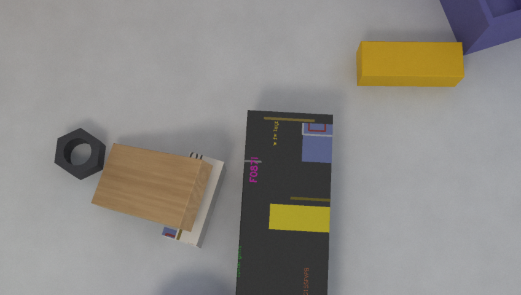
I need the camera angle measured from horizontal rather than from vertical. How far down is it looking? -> 77 deg
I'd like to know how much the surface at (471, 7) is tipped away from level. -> 90 deg
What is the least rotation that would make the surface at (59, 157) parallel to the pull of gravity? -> 90 deg
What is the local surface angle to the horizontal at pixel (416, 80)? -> 90 deg
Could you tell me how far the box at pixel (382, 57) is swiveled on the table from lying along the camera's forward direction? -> 89 deg
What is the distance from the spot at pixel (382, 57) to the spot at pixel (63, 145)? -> 29.7 cm
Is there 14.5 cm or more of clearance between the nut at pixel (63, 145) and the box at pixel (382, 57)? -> Yes
